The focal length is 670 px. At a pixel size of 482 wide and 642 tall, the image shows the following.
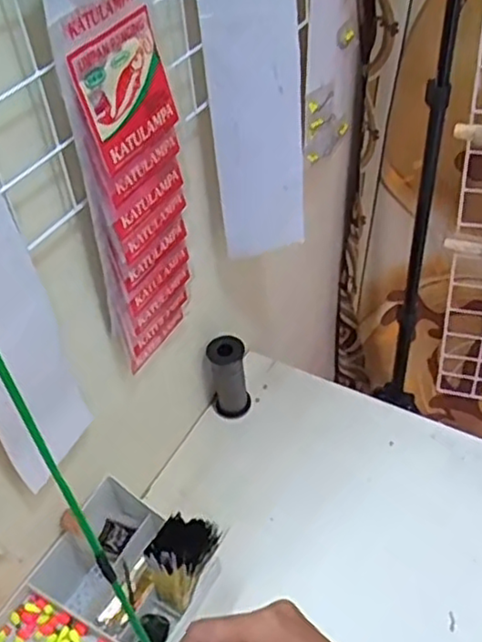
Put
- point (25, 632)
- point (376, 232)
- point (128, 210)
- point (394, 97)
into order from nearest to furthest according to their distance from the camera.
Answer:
1. point (128, 210)
2. point (25, 632)
3. point (394, 97)
4. point (376, 232)

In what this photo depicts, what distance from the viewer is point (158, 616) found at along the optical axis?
0.73m

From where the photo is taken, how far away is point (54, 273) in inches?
23.61

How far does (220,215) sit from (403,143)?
38.7cm

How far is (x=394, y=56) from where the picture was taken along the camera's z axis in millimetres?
930

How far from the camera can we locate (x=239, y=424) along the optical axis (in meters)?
0.91

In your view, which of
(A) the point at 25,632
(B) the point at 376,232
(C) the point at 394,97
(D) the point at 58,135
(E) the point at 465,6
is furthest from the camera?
(B) the point at 376,232

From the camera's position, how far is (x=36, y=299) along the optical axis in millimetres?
529

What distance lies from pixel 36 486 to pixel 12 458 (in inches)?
1.87

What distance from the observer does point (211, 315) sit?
83.7cm

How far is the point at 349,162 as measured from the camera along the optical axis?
1.09m

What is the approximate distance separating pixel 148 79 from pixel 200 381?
1.395 feet

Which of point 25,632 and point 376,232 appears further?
point 376,232

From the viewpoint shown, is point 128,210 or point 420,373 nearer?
point 128,210

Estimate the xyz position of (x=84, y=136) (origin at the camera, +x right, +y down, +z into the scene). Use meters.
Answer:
(-0.119, -0.141, 0.508)

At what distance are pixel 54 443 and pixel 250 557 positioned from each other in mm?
294

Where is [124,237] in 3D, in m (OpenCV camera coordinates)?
(-0.102, -0.074, 0.587)

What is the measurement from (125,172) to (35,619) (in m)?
0.45

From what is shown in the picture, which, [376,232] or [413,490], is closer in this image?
[413,490]

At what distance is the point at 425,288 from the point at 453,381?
181 mm

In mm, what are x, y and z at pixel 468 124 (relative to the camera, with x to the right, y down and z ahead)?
(282, -244, 830)

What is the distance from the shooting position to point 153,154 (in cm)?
58.3

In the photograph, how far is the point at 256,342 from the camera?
99.4 centimetres
